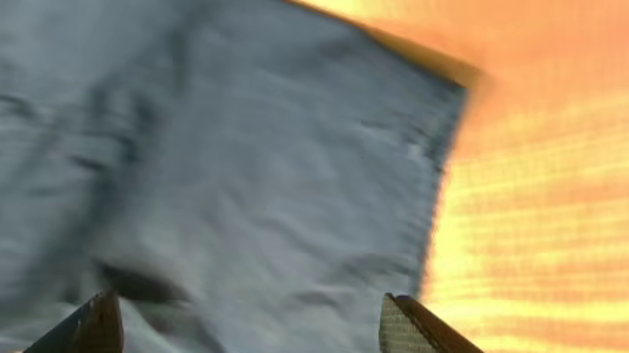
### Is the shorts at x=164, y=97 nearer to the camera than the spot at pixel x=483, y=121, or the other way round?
The spot at pixel x=483, y=121.

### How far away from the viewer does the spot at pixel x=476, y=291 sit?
298 mm.

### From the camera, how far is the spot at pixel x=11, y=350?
475 mm.

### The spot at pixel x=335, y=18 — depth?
261 mm.

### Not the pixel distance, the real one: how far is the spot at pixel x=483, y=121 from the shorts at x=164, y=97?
204 mm.

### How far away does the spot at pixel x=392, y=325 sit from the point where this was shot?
95 mm.

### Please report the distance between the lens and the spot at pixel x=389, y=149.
280 mm.

